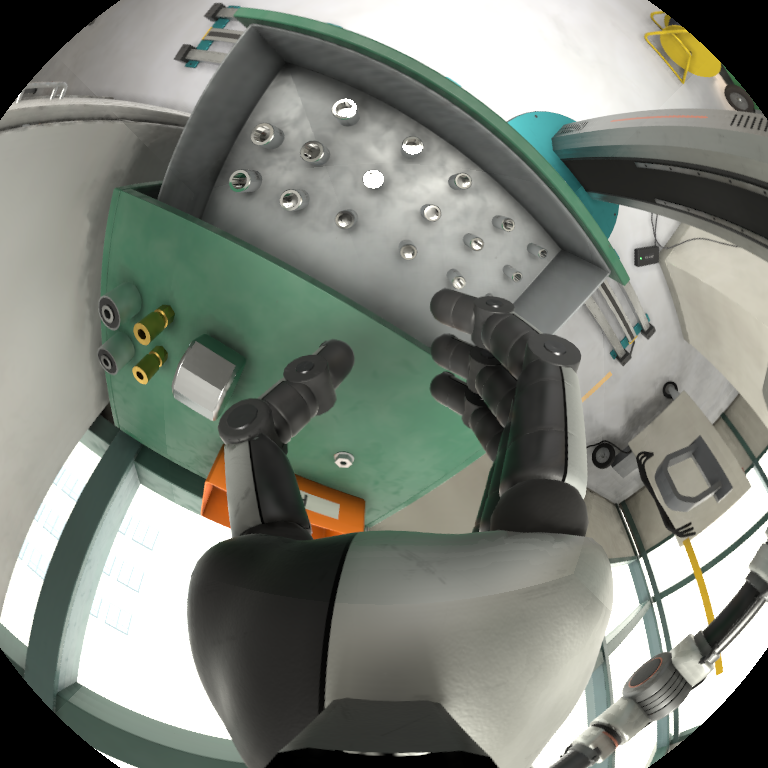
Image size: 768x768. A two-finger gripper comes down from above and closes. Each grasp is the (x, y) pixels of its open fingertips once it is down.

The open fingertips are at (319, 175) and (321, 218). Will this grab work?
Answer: No

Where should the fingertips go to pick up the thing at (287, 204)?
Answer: [[298, 178], [301, 219]]

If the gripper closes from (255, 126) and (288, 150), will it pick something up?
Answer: No

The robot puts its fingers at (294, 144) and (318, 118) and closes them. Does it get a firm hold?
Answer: No

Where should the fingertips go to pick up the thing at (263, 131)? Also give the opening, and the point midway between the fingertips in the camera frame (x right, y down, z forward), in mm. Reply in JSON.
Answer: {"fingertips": [[261, 154], [282, 120]], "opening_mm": 51, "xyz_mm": [-136, -297, 226]}

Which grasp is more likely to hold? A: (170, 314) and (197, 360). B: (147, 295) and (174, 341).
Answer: B

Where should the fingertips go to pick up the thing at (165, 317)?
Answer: [[149, 301], [171, 336]]

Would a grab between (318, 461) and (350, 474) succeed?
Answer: No

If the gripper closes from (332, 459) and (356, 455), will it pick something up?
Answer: Yes

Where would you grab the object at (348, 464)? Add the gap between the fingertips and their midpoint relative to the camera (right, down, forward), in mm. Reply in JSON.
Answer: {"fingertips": [[327, 456], [361, 460]], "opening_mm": 45, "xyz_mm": [-51, 97, 355]}

